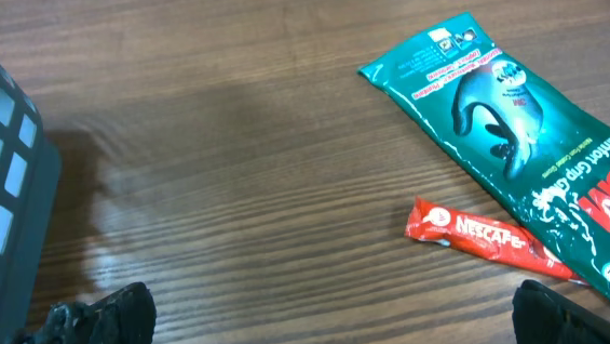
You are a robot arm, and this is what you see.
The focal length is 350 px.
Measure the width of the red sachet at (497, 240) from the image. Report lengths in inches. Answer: Roughly 1.1 inches.
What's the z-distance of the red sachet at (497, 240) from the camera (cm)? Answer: Roughly 24.5 centimeters.
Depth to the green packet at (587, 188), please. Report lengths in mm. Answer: Roughly 262 millimeters.
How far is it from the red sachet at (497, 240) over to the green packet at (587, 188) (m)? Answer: Roughly 0.087 meters.
